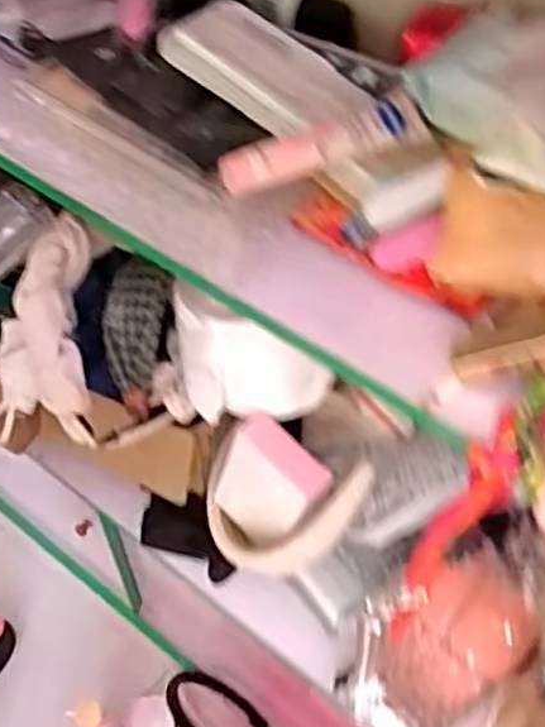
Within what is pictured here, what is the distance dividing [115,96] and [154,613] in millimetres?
832

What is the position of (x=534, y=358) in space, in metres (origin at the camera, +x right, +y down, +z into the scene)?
(0.132, -0.004, 0.409)

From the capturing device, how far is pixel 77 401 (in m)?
0.555

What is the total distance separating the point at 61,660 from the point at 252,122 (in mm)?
1009

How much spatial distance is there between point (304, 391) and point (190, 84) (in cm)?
23.7

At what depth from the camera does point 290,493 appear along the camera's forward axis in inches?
22.67

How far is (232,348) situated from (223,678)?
0.684 m

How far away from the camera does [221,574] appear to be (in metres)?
0.667

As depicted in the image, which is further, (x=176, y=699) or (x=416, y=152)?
(x=176, y=699)

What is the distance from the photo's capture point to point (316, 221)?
0.489 meters

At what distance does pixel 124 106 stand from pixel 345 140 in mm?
142

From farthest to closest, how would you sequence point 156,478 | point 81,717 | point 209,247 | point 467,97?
point 81,717, point 156,478, point 209,247, point 467,97

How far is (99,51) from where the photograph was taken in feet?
1.695

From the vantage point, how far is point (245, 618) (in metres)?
0.669

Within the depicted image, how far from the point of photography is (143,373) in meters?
0.605

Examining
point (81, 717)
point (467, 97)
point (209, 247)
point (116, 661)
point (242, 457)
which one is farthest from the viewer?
point (116, 661)

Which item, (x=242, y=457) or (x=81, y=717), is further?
(x=81, y=717)

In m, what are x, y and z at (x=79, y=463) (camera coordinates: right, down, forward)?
(-0.175, 0.088, 0.729)

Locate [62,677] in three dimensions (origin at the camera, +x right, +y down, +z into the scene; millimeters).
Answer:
(-312, 460, 1227)

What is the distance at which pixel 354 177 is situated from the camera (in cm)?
47.4

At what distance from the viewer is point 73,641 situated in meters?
1.249

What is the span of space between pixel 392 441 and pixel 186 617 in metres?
0.630
